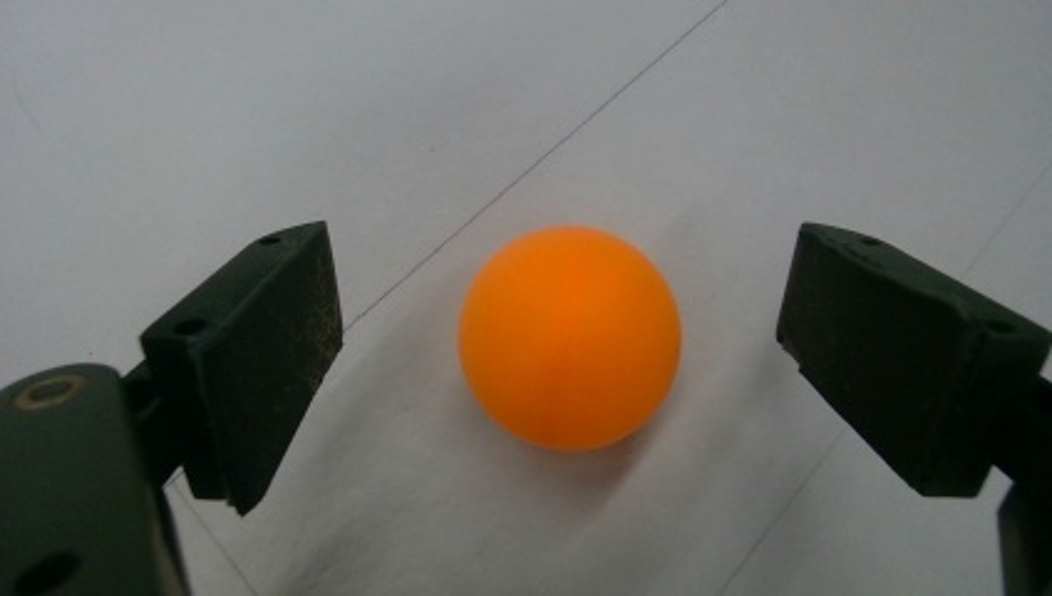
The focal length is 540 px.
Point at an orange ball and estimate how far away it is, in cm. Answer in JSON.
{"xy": [569, 336], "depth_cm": 8.3}
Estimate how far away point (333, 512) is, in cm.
10.7
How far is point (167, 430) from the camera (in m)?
0.066
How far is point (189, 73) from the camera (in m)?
0.143
